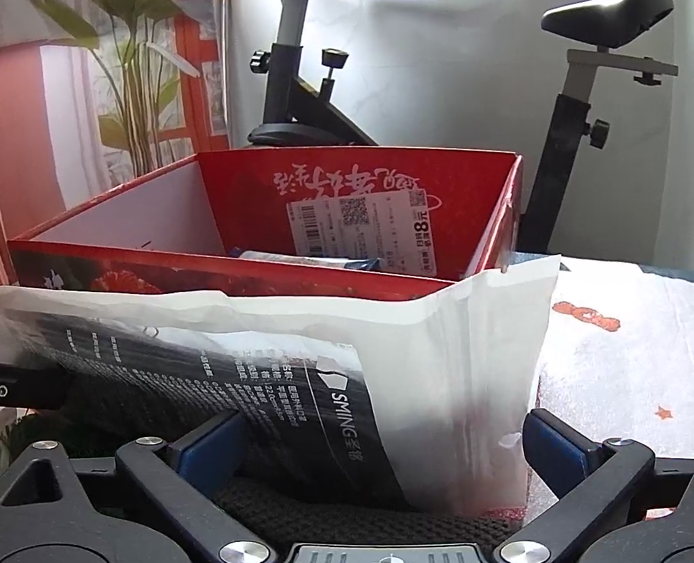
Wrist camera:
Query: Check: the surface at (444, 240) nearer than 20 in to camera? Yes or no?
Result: yes
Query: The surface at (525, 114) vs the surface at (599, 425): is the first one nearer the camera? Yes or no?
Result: no
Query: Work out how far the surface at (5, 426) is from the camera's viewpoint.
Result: It's roughly 9.2 in from the lens.
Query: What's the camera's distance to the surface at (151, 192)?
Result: The camera is 15.2 in from the surface at (151, 192).
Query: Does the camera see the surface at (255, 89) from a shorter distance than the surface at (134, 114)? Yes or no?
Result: no
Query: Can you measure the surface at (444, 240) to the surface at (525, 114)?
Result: Close to 31.6 in.
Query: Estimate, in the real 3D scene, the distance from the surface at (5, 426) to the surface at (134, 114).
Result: ~23.3 in
